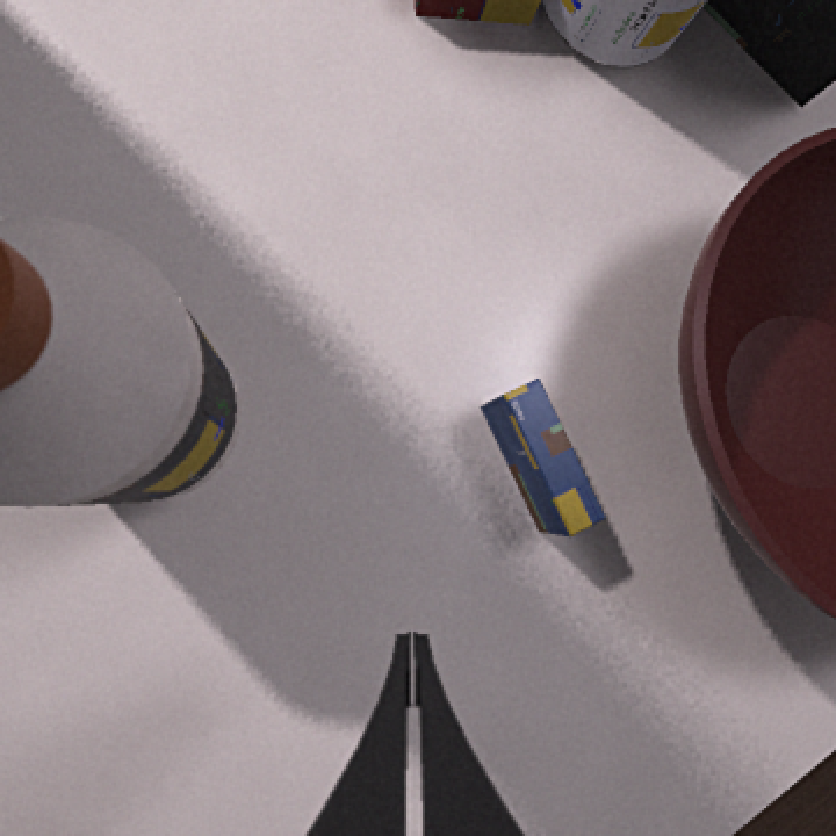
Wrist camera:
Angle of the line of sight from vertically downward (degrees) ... 13
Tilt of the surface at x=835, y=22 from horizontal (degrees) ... 90
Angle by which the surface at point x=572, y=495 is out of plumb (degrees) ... 90
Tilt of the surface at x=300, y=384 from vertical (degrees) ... 90
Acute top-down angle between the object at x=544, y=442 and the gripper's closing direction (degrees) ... 66
